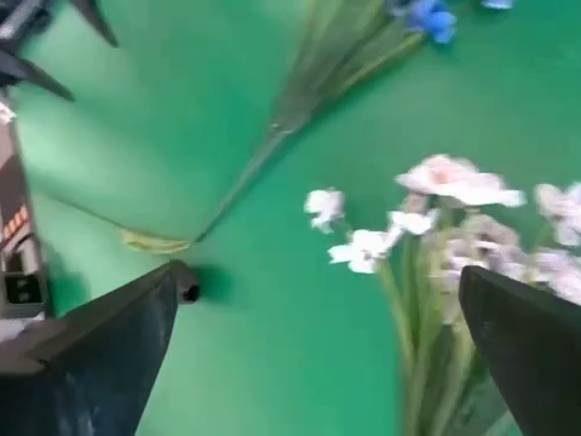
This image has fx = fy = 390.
the bouquet at (453,401) from gripper fingertips: 17 cm.
